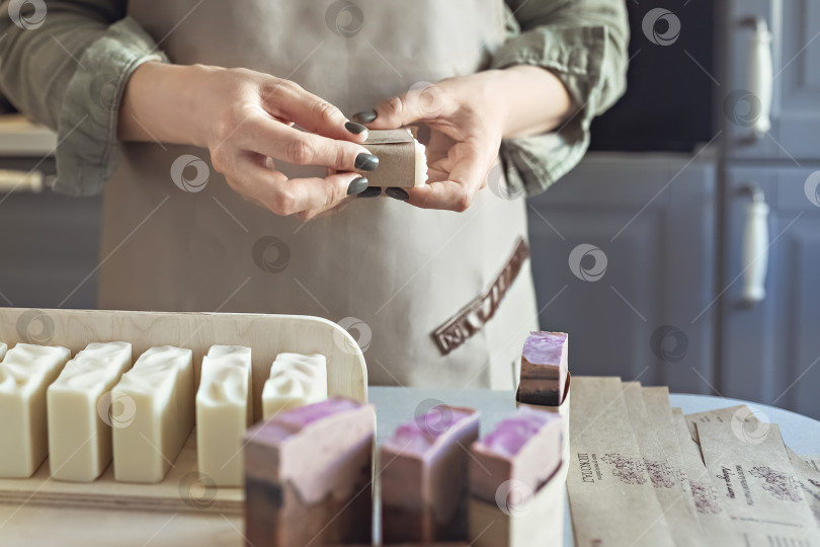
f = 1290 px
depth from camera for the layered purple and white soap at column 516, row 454 23.9 inches.
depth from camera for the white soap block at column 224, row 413 27.7 inches.
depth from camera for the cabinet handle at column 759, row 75 56.6 inches.
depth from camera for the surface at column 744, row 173 58.1 inches.
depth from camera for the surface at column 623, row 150 61.5 inches.
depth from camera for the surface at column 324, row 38 36.9 inches.
